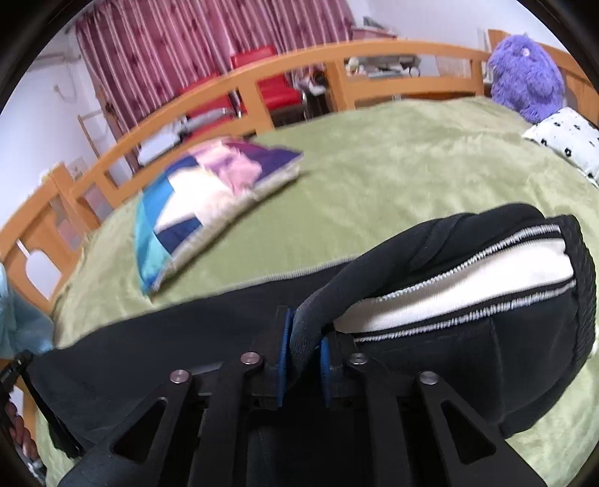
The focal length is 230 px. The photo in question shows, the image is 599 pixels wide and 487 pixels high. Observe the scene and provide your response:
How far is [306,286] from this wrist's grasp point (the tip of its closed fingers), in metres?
0.111

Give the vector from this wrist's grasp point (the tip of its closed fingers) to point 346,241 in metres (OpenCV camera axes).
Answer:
(0.051, -0.055, 0.158)

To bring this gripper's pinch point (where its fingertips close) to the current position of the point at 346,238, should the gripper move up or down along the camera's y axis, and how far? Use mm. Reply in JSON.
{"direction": "up", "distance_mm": 59}

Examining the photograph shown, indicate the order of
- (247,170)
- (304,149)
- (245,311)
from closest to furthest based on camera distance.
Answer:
(245,311), (247,170), (304,149)

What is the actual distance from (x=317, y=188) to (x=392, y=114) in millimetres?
413

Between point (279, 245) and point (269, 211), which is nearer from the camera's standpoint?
point (279, 245)

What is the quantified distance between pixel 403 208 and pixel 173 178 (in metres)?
0.400

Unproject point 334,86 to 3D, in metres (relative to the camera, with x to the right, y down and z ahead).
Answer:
(0.095, -0.532, 0.580)

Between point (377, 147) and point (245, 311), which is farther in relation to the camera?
point (377, 147)

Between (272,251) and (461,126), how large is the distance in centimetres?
60.7

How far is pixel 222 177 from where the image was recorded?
1.160 ft

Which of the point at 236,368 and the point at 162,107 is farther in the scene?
the point at 162,107

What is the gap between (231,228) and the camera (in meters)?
0.375

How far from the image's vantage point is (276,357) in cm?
7.6

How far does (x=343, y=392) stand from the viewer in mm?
66

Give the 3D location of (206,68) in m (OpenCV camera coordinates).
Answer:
(-0.801, -1.529, 1.294)

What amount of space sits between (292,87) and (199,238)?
1.473 meters

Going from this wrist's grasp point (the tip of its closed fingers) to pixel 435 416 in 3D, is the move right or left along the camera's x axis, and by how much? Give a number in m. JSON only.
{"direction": "right", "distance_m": 0.035}

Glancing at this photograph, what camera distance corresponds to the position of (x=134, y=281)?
1.218ft

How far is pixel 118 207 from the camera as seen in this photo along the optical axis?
27.44 inches

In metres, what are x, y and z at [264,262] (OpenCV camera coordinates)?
(-0.052, 0.009, 0.301)

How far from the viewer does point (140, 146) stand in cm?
132.4

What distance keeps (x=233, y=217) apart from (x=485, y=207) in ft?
1.315

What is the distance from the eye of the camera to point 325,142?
506 millimetres

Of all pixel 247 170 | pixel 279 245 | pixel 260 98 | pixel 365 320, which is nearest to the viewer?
pixel 365 320

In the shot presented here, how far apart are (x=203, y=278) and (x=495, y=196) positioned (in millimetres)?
469

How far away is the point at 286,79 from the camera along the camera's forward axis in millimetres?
1408
